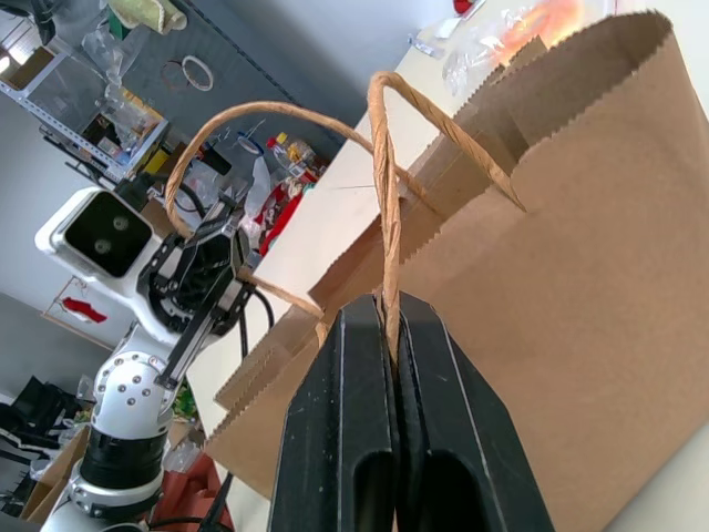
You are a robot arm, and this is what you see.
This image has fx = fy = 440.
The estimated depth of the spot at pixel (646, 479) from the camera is 15.7cm.
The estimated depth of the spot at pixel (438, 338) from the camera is 7.4cm.
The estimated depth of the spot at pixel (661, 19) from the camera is 11.3cm.
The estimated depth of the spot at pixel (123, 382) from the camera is 29.7cm.
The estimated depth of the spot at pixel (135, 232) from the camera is 26.3cm.
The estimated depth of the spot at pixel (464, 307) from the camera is 11.6cm.
